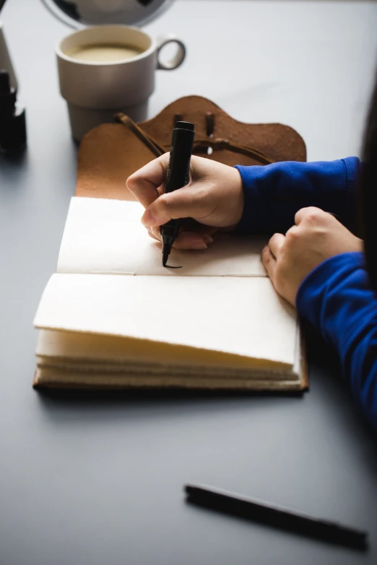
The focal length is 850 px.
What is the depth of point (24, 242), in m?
0.680
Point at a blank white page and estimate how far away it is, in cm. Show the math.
Position in the image: (175, 312)
Endpoints: (41, 299), (295, 323)
Size in the image = sqrt((295 - 41)^2 + (323 - 299)^2) = 255 px
Actual size: about 17.1 cm
Depth = focal length * actual size / size in the image = 850 * 17.1 / 255 = 57.0 cm
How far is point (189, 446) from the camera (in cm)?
52.7
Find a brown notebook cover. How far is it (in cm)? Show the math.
Position in the image: (154, 139)
Endpoints: (78, 165), (299, 137)
Size in the image = sqrt((299 - 78)^2 + (165 - 137)^2) = 223 px
Actual size: about 19.6 cm
Depth = focal length * actual size / size in the image = 850 * 19.6 / 223 = 74.7 cm
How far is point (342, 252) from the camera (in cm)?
58.5
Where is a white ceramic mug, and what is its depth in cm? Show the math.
Position in the image: (111, 76)
Endpoints: (66, 100), (175, 37)
Size in the image = sqrt((175 - 66)^2 + (100 - 37)^2) = 126 px
Actual size: about 11.5 cm
Depth = focal length * actual size / size in the image = 850 * 11.5 / 126 = 77.6 cm
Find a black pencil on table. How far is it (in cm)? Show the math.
Position in the image: (274, 515)
Endpoints: (185, 489), (365, 541)
Size in the image = sqrt((365 - 185)^2 + (541 - 489)^2) = 187 px
Actual size: about 10.9 cm
Depth = focal length * actual size / size in the image = 850 * 10.9 / 187 = 49.5 cm
